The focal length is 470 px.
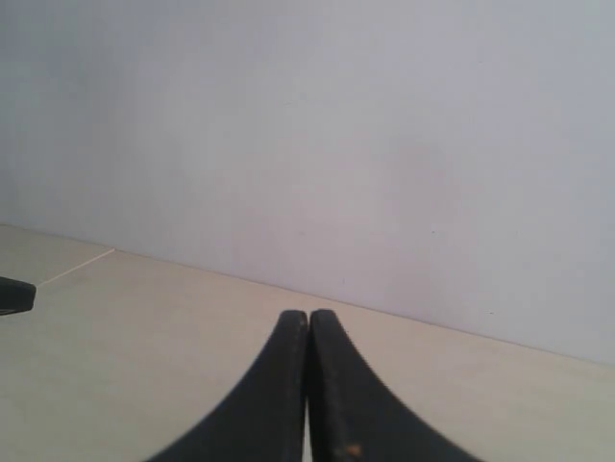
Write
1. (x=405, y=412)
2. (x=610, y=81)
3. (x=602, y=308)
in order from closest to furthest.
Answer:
(x=405, y=412), (x=610, y=81), (x=602, y=308)

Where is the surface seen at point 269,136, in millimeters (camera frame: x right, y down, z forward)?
(-56, -115, 718)

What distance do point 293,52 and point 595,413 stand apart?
1.933ft

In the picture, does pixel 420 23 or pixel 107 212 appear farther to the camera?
pixel 107 212

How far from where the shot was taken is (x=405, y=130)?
62.8 centimetres

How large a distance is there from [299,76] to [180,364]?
0.424 m

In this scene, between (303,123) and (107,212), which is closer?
(303,123)

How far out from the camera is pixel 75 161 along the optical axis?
3.036 feet

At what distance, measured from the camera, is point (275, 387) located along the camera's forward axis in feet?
0.265

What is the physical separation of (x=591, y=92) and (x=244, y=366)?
52.9 cm

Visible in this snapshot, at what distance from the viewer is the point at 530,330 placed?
67.7 centimetres

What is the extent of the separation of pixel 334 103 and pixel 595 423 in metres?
0.506

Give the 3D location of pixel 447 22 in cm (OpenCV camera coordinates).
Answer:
(16.4, -22.0, 55.5)

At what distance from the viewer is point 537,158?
57.7 cm

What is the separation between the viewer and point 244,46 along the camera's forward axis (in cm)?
67.4

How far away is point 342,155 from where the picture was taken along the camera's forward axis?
680mm

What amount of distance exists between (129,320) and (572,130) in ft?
2.180

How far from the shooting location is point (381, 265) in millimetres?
732

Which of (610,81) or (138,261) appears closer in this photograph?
(610,81)

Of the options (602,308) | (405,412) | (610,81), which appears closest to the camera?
(405,412)

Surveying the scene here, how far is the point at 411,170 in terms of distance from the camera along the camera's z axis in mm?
648

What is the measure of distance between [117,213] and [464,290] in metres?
0.659

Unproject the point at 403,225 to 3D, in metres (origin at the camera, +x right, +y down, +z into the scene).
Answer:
(0.141, 0.020, 0.689)
